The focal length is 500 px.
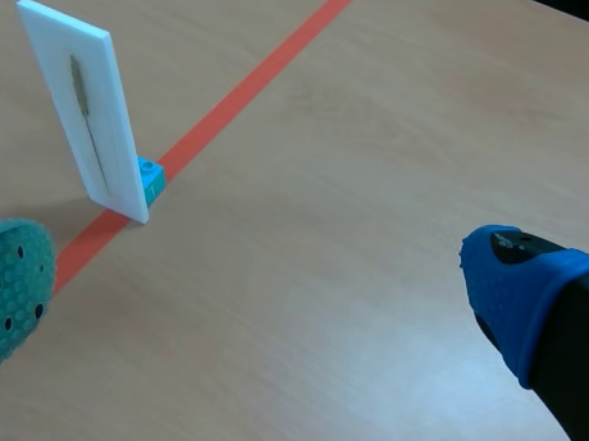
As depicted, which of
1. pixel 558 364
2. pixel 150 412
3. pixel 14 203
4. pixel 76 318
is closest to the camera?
pixel 558 364

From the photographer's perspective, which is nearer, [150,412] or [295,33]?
[150,412]

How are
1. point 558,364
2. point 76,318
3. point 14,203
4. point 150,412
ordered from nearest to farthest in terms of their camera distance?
1. point 558,364
2. point 150,412
3. point 76,318
4. point 14,203

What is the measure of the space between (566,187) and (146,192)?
1.093 feet

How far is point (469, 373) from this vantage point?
0.311 meters

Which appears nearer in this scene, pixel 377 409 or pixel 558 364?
pixel 558 364

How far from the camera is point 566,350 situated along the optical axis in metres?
0.082

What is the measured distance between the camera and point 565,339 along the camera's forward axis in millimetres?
83

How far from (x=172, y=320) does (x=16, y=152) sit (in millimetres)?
185

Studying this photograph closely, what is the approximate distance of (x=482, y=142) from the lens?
429mm

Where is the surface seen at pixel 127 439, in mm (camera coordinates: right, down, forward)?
(-92, 121, 274)

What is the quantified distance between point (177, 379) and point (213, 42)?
12.34 inches

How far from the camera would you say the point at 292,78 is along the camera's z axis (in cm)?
45.3

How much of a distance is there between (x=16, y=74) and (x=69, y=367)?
0.267 metres

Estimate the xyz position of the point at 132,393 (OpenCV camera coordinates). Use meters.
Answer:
(-0.093, 0.100, 0.288)

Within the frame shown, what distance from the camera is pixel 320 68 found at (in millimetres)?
465

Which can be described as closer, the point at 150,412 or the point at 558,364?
the point at 558,364

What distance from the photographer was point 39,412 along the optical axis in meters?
0.277

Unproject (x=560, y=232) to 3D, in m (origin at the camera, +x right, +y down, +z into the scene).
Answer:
(0.206, 0.009, 0.381)

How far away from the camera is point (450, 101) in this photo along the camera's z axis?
455 mm

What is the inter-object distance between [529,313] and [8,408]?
0.289m

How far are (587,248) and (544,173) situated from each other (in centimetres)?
7.5

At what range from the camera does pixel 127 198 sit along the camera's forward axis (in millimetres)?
336
